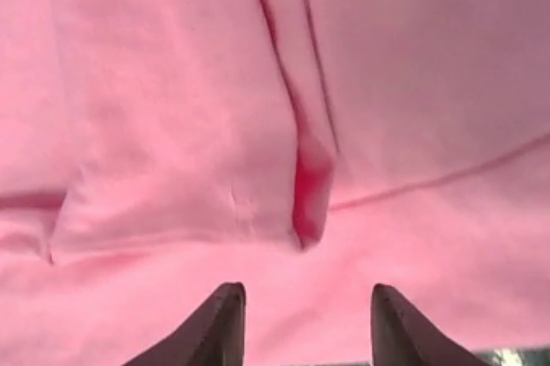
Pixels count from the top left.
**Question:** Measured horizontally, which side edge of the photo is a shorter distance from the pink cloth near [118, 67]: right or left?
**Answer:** Left

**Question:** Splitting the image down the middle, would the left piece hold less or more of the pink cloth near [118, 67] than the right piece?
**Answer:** More

